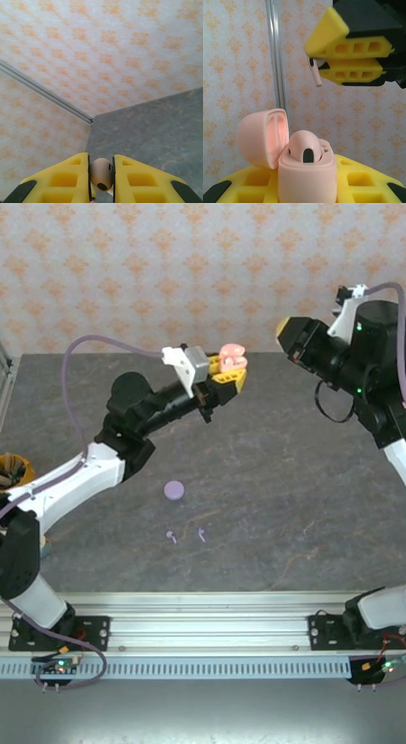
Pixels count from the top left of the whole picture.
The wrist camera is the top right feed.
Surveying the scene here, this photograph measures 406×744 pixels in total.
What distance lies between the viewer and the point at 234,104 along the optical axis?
564 millimetres

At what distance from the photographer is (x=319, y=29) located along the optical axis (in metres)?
0.131

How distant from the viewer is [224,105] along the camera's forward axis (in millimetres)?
530

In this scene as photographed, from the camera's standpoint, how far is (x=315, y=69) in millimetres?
135

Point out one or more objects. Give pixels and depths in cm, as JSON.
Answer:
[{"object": "pink charging case", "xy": [306, 173], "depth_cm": 5.0}]

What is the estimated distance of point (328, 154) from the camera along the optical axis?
0.064 meters

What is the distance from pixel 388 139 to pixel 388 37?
58.4 centimetres

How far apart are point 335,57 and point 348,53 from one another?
11mm

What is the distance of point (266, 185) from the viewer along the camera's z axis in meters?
0.072

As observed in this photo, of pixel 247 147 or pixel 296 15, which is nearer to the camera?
pixel 247 147

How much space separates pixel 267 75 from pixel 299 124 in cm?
26.2

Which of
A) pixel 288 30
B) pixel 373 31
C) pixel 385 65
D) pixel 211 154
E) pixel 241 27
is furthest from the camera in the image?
pixel 288 30

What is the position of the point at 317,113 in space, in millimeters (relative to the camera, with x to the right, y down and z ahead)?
(56, 50, 718)

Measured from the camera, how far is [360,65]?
0.465 ft

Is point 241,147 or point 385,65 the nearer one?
point 241,147

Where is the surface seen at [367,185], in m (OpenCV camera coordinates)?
(0.025, 0.034, 0.066)

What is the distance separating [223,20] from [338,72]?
51.0cm

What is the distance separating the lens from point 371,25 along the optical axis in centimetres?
11.0
